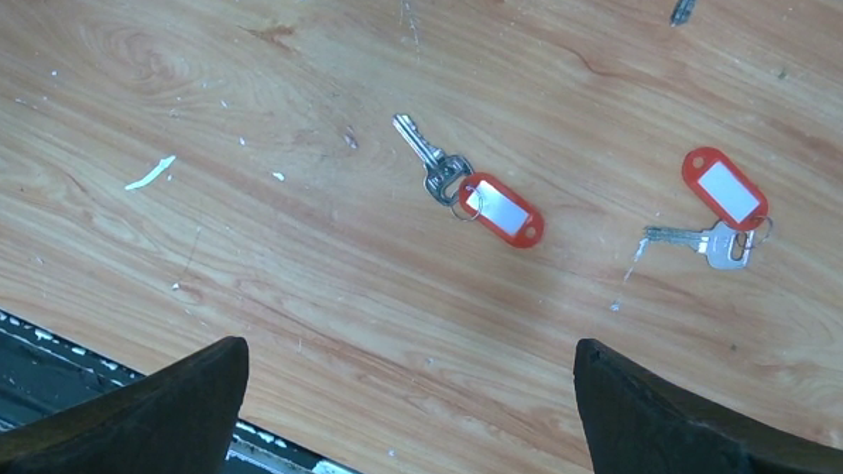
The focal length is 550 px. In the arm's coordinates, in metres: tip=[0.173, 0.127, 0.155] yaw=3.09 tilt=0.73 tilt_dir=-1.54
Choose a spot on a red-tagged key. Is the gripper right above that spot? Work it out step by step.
Red-tagged key: at (716, 181)
Where the gripper would land: (441, 279)
Error right in the picture ≈ 0.137 m
Error up in the picture ≈ 0.051 m
Picture right, in the arm's axes = (cos(yaw), sin(yaw)) = (cos(3.09), sin(3.09)) = (-0.999, 0.052)
Picture up, in the arm's axes = (-sin(yaw), cos(yaw)) = (-0.052, -0.999)
Move = error right * picture right + error up * picture up = 0.137 * (-0.999, 0.052) + 0.051 * (-0.052, -0.999) = (-0.140, -0.044) m
Goal = tip + move = (0.173, 0.127) + (-0.140, -0.044) = (0.033, 0.083) m
Length of the move = sqrt((-0.140)^2 + (-0.044)^2) = 0.147 m
Lined up (within 0.02 m)? 0.147 >= 0.02, so no
